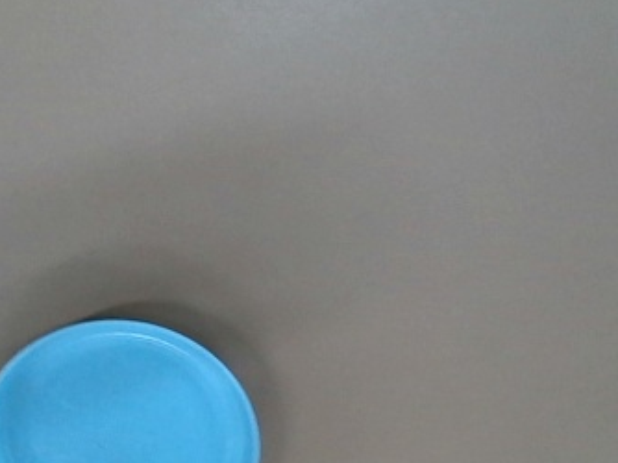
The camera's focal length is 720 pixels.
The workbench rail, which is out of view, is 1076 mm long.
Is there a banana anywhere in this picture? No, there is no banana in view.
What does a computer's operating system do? It manages the computer's hardware and lets other programs run on it.
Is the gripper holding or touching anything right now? No gripper can be seen in the photo, and nothing appears to be held.
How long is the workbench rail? The workbench rail is 1076 mm long.
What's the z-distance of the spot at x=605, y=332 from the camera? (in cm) Depth: 53.7 centimeters.
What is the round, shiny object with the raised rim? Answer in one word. Plate
